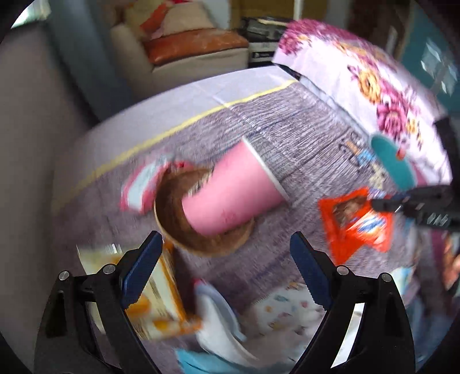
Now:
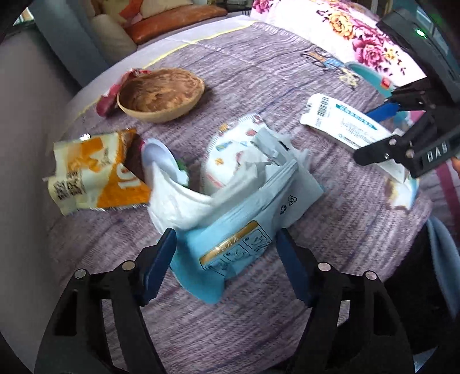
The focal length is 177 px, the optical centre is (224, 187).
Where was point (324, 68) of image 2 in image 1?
[358, 168]
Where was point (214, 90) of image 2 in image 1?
hidden
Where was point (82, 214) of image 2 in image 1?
hidden
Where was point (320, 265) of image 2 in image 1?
on the gripper
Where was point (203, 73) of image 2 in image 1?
hidden
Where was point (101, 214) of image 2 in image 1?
hidden
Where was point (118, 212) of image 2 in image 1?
hidden
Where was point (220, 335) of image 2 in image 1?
out of view
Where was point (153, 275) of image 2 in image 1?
on the gripper
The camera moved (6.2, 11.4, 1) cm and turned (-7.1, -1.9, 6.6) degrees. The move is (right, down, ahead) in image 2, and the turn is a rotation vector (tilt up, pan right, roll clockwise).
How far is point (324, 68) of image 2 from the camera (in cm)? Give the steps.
Match in image 1: (358, 168)
Lens distortion: too large to triangulate
Depth ≈ 21.5 cm
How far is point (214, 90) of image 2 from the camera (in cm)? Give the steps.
Match in image 1: hidden, so can't triangulate
Depth ≈ 20.2 cm
